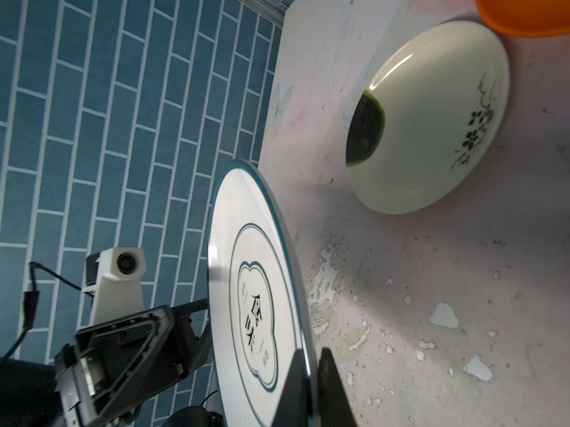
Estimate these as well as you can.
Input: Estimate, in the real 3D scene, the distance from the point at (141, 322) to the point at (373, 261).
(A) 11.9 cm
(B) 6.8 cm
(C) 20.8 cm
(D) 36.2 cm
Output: C
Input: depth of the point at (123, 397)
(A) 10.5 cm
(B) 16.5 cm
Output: B
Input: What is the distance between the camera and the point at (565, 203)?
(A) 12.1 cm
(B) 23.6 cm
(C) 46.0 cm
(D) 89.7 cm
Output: A
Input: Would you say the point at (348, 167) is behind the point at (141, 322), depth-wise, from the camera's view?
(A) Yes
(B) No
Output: A
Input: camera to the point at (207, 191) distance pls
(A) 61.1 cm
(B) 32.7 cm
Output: A
